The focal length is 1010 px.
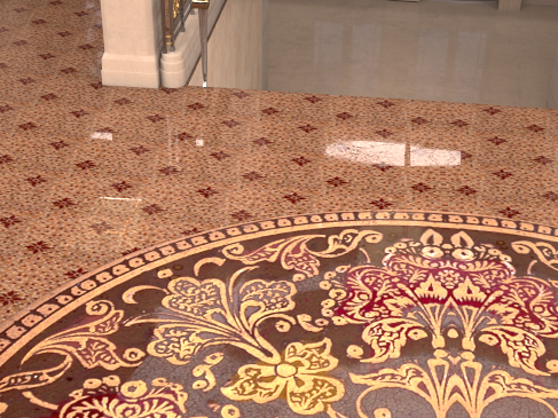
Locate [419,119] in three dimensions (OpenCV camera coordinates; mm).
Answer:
(1071, -671, 7733)

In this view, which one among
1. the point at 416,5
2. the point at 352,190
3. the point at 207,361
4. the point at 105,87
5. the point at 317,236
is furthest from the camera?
the point at 416,5

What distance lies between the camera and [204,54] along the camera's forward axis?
803 cm

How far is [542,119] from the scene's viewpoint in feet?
25.5

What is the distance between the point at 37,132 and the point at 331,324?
3.07m

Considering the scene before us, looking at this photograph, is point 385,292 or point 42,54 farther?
point 42,54

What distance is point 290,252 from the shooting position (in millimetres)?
6037

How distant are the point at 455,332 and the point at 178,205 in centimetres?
207

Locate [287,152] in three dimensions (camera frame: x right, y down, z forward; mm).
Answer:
(59, -388, 7192)

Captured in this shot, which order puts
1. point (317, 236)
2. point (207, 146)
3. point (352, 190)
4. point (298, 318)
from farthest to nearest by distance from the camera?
point (207, 146) → point (352, 190) → point (317, 236) → point (298, 318)

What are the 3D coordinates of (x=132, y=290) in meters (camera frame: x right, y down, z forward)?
(-0.82, 0.46, 5.66)

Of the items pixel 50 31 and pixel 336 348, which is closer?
pixel 336 348

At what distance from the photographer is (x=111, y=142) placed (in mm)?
7278

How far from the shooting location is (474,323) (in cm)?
543

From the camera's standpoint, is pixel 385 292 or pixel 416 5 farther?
pixel 416 5

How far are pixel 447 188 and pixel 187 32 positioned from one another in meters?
2.87

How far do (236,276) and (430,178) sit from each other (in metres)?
1.79

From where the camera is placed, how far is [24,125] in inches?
295

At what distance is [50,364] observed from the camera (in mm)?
5060

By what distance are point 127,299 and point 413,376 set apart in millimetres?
1644

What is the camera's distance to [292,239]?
6168 millimetres

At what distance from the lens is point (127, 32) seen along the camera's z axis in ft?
26.2

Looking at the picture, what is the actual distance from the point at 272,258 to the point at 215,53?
13.1 feet
